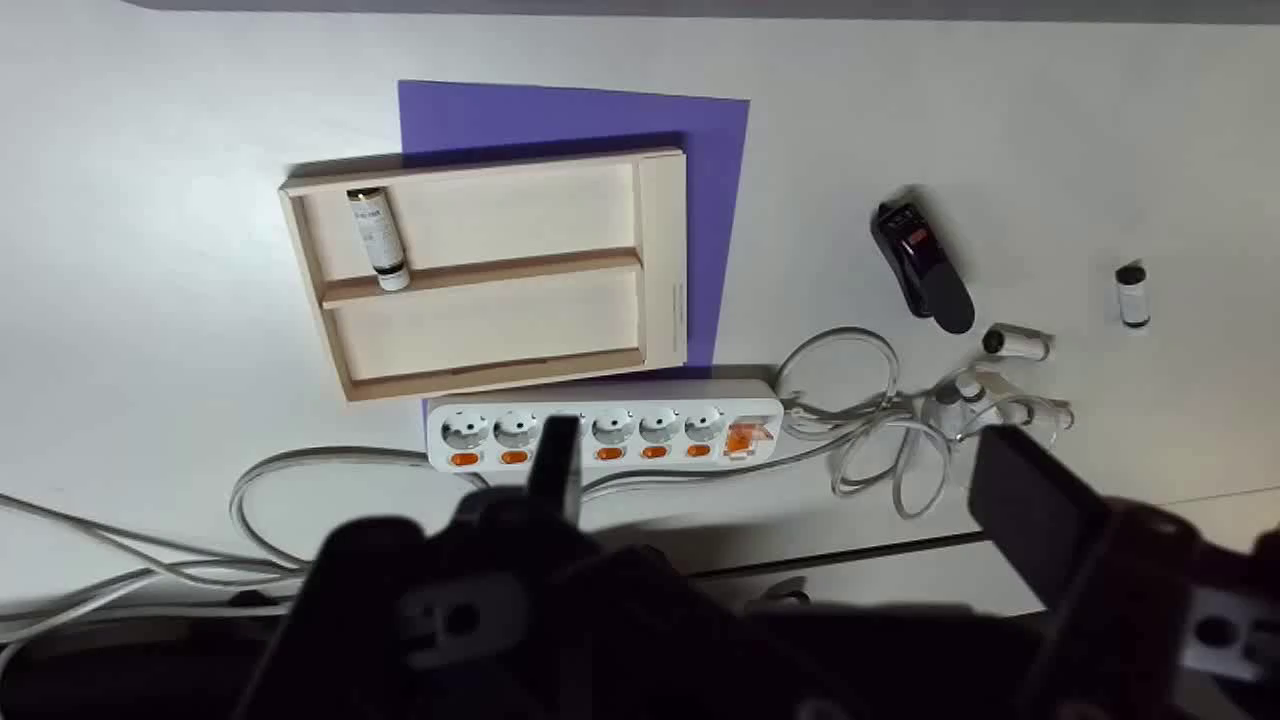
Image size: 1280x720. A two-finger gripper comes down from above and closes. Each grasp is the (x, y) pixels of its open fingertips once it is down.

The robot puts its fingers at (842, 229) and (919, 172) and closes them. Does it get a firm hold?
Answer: No

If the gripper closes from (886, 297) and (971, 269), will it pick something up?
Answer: Yes

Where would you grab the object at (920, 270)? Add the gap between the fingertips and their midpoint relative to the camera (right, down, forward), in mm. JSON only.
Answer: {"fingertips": [[884, 299], [959, 240]], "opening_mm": 79, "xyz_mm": [244, -82, 643]}

